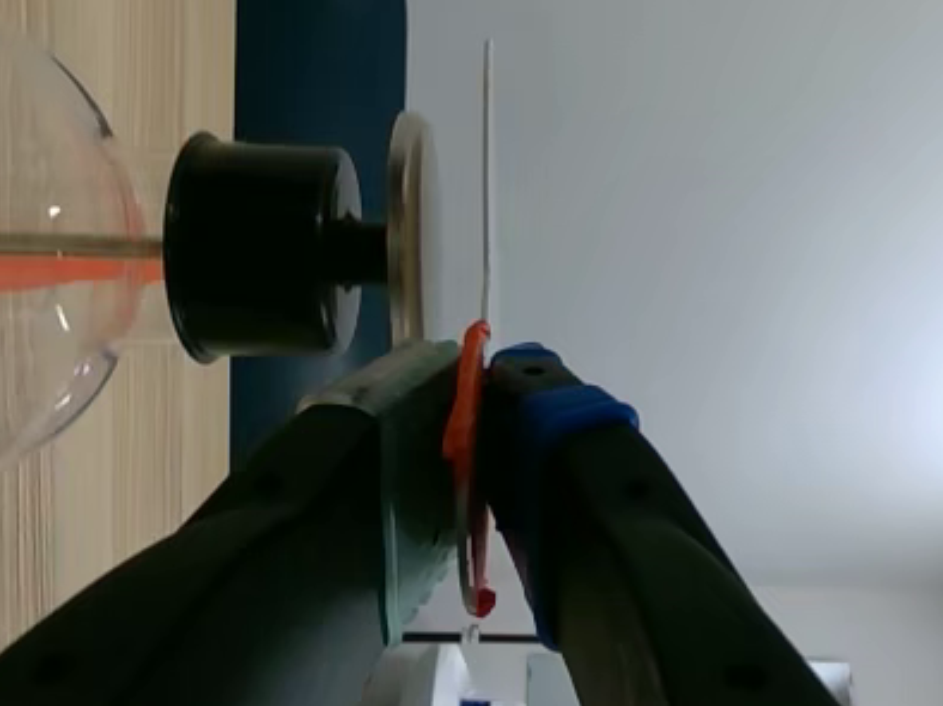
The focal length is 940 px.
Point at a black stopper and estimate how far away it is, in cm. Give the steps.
Pixel: (274, 250)
Edges: (163, 247), (386, 247)
Apparent size = 386 − 163 = 223 px
Real size ≈ 3.6 cm
Depth = focal length × real size / apparent size = 940 × 3.6 / 223 = 15.2 cm
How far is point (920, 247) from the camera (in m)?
1.345
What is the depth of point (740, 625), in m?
0.072
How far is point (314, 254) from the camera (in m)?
0.149
